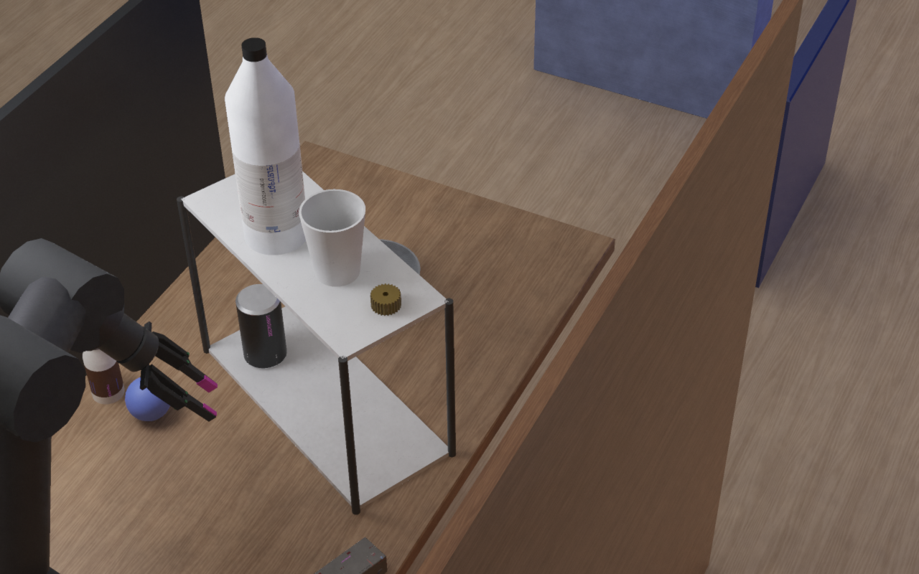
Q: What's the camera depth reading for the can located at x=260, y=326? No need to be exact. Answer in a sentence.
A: The can located at x=260, y=326 sits about 2.3 m away.
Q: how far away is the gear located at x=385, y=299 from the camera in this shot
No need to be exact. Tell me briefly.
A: Roughly 2.0 m from the viewpoint.
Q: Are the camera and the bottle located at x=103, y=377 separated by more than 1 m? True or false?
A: True.
